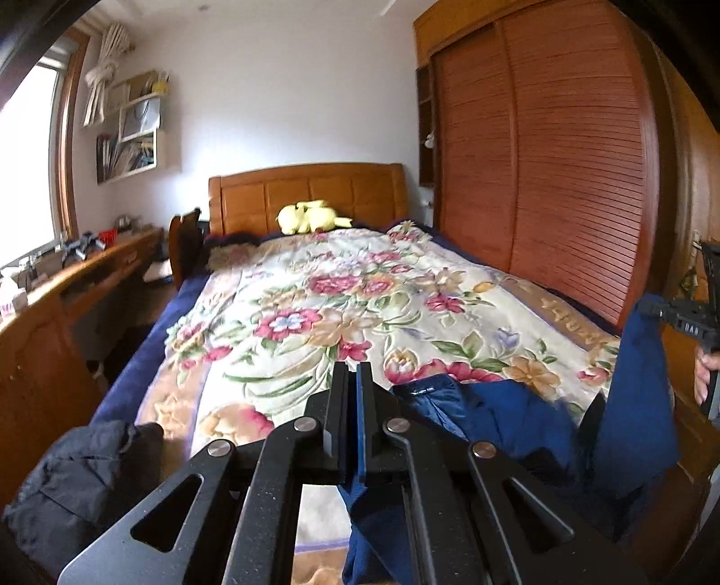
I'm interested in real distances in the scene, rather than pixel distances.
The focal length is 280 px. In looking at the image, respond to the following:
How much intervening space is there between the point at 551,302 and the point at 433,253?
2.272ft

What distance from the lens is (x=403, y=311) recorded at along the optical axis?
32.69 inches

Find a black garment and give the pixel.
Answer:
(86, 473)

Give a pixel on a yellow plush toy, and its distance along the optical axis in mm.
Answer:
[311, 218], 1628 mm

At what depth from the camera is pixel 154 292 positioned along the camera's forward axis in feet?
3.819

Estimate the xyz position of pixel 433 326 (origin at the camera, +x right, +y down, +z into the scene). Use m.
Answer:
(0.221, 0.071, 0.744)

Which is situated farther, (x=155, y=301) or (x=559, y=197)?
(x=155, y=301)

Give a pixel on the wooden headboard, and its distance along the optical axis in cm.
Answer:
(311, 189), 173.0 cm

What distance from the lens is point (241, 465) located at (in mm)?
63

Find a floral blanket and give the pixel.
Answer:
[342, 306]

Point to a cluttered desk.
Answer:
(68,275)

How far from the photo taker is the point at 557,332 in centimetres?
63.1

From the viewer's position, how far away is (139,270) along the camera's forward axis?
122.7 cm

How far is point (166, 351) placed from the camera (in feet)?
2.069

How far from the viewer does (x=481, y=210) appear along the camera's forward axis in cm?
131.6

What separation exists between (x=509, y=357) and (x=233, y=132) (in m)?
1.950

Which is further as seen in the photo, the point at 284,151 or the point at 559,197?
the point at 284,151

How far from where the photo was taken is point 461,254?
134.6cm

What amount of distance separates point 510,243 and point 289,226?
1235 mm

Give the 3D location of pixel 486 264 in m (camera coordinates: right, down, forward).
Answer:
(0.642, -0.180, 1.226)

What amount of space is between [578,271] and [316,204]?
4.854ft

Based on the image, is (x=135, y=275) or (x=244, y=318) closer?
(x=244, y=318)

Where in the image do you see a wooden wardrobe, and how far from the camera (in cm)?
[554, 180], 82.2 cm
